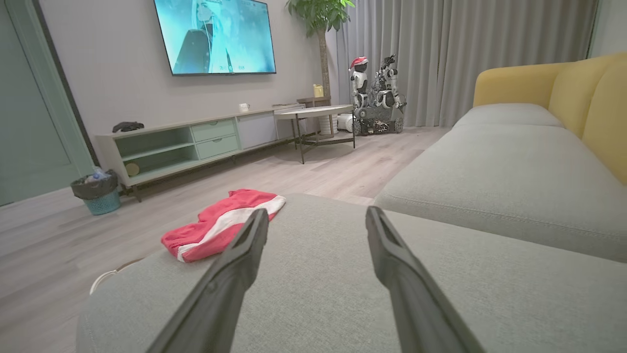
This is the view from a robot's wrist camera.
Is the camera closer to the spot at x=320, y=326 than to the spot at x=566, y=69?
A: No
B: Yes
B
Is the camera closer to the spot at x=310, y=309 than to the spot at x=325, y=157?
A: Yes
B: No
A
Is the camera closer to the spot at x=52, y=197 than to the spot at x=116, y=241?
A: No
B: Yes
A
